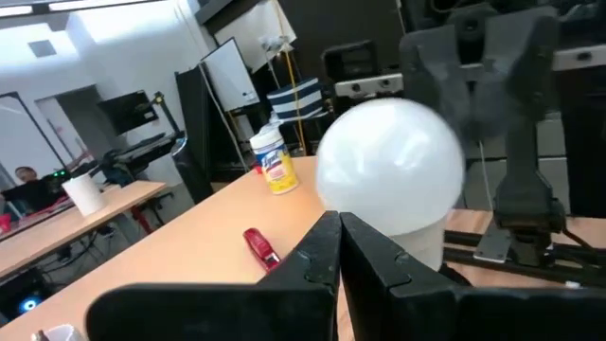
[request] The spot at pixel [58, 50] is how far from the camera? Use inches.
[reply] 113.8 inches
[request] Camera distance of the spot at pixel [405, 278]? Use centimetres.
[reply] 6.0 centimetres
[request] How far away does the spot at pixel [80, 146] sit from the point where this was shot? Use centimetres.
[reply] 303.2 centimetres
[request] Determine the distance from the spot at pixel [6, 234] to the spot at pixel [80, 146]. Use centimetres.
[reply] 101.0 centimetres
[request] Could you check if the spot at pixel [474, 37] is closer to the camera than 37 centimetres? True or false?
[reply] true
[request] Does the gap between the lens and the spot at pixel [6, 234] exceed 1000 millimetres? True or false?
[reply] true
